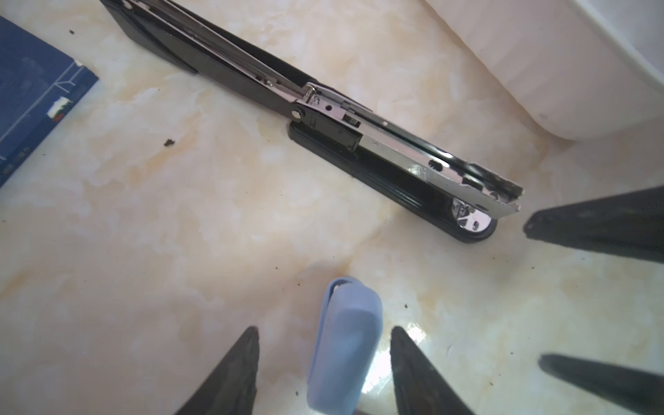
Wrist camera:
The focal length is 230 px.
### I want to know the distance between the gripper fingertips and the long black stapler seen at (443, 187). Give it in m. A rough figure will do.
Around 0.11 metres to the long black stapler seen at (443, 187).

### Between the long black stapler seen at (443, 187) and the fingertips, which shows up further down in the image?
In the image, the fingertips appear further down.

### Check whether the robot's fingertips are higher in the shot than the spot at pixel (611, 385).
Yes.

